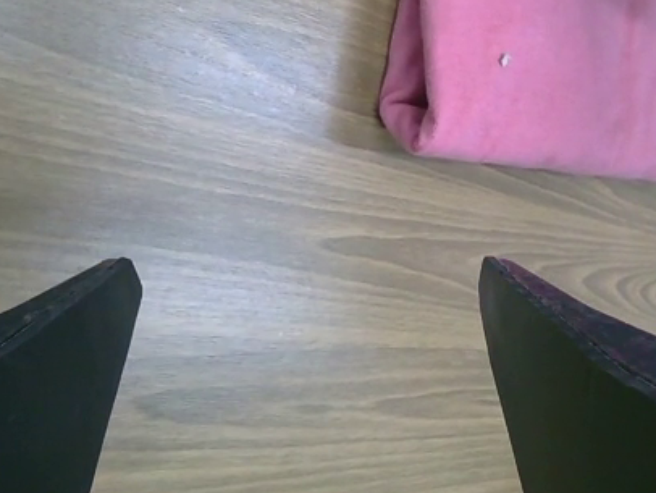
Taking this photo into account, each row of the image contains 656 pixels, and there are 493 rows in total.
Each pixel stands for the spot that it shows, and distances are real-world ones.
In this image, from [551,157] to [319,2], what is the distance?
12.6cm

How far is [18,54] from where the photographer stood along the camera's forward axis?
0.181m

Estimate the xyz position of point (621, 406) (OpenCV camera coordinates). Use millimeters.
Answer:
(38, 20, 82)

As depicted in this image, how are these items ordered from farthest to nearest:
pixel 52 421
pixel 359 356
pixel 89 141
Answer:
pixel 359 356
pixel 89 141
pixel 52 421

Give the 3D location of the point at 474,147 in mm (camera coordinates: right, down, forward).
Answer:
(58, -39, 247)

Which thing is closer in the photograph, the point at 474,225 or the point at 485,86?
the point at 485,86

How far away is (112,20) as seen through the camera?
193 millimetres

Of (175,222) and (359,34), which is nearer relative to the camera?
(175,222)

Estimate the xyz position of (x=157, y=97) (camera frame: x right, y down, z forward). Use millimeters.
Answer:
(-56, -49, 206)

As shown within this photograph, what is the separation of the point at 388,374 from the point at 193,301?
10.7cm

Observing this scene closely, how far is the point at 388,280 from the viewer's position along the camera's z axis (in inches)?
11.10

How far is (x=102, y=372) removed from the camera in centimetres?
13.2

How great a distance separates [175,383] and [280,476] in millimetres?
70

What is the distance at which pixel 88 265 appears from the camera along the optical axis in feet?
0.681

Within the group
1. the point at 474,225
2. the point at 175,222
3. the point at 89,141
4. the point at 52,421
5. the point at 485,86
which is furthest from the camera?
the point at 474,225

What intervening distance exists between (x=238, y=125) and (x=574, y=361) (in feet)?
0.519

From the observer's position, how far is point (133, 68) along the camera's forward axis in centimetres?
20.0

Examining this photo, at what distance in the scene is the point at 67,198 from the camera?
199 mm

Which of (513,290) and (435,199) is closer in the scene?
(513,290)

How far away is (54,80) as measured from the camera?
188 mm

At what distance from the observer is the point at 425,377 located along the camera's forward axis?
31.0 cm

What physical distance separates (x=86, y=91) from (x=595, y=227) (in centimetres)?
28.5

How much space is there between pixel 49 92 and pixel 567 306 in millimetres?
159
